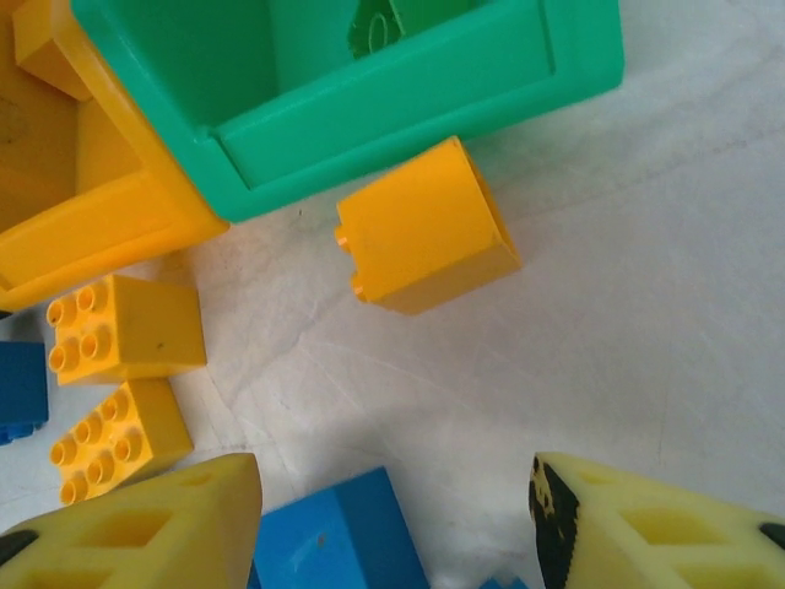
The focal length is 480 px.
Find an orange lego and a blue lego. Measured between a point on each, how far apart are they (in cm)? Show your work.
Orange lego: at (423, 226), depth ≈ 12.5 cm
Blue lego: at (333, 540), depth ≈ 12.2 cm
Difference in the image plane ≈ 8.4 cm
Depth difference = 12.5 − 12.2 = 0.3 cm
Straight-line distance = √(difference in the image plane² + depth difference²) = √(8.4² + 0.3²) = 8.4 cm
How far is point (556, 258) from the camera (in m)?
0.140
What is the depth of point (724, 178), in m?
0.126
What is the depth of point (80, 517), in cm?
6.7
